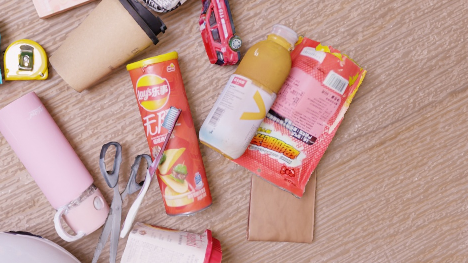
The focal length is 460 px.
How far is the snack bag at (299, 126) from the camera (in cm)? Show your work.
Opposite edges: (337, 49), (267, 180)
Physical size across the view ≈ 21.2 cm
Apparent size = sqrt((337 - 267)^2 + (180 - 49)^2) = 149 px
Distance from the camera = focal length * physical size / apparent size = 460 * 21.2 / 149 = 65.4 cm
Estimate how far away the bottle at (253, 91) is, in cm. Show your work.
Opposite edges: (288, 27), (216, 150)
Physical size across the view ≈ 19.3 cm
Apparent size = sqrt((288 - 216)^2 + (150 - 27)^2) = 143 px
Distance from the camera = focal length * physical size / apparent size = 460 * 19.3 / 143 = 62.1 cm
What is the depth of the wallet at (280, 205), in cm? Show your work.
Opposite edges: (312, 174), (312, 241)
Physical size across the view ≈ 10.1 cm
Apparent size = 241 - 174 = 67 px
Distance from the camera = focal length * physical size / apparent size = 460 * 10.1 / 67 = 69.3 cm
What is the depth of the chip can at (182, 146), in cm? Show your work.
Opposite edges: (151, 56), (192, 213)
Physical size across the view ≈ 22.1 cm
Apparent size = sqrt((192 - 151)^2 + (213 - 56)^2) = 162 px
Distance from the camera = focal length * physical size / apparent size = 460 * 22.1 / 162 = 62.8 cm
